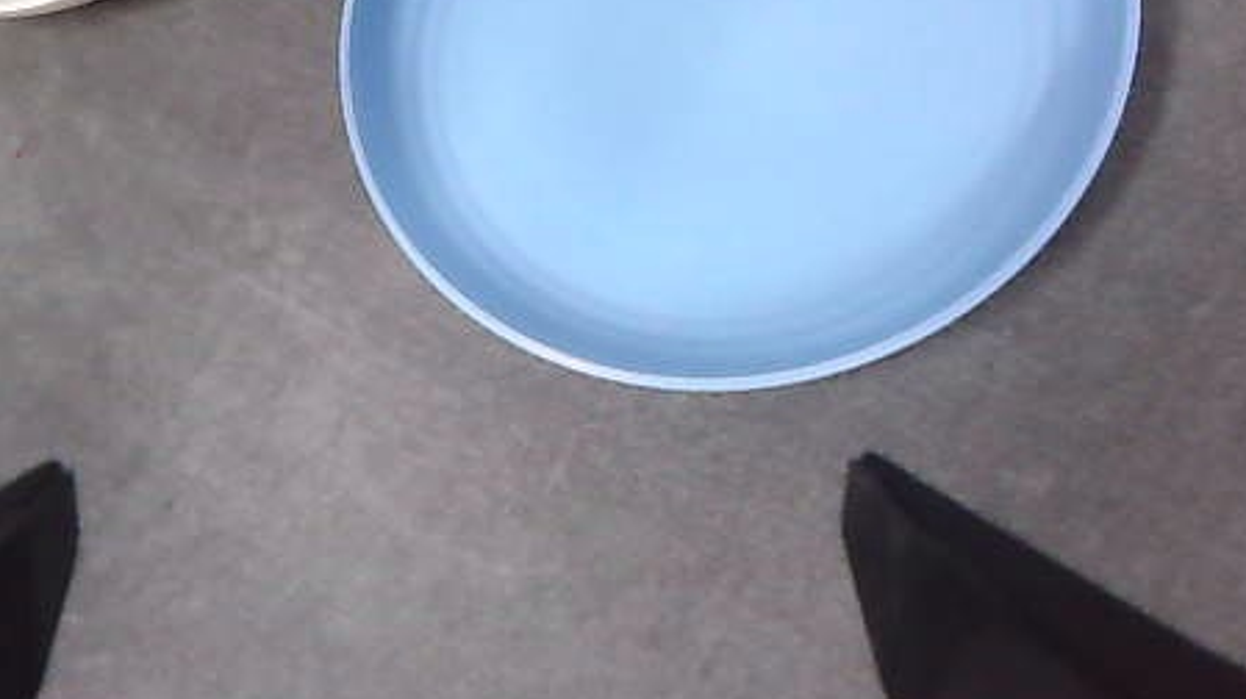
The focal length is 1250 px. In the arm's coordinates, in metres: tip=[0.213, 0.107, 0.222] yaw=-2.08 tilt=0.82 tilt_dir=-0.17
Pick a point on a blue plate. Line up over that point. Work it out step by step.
Blue plate: at (745, 1)
Where the gripper would land: (736, 625)
Error right in the picture ≈ 0.016 m
Error up in the picture ≈ 0.160 m
Picture right, in the arm's axes = (cos(yaw), sin(yaw)) = (cos(-2.08), sin(-2.08)) = (-0.487, -0.873)
Picture up, in the arm's axes = (-sin(yaw), cos(yaw)) = (0.873, -0.487)
Move = error right * picture right + error up * picture up = 0.016 * (-0.487, -0.873) + 0.160 * (0.873, -0.487) = (0.132, -0.092) m
Target = tip + move = (0.213, 0.107) + (0.132, -0.092) = (0.345, 0.015) m
Length of the move = sqrt(0.132^2 + (-0.092)^2) = 0.161 m
Lined up before the move (within 0.02 m)? 0.161 >= 0.02, so no
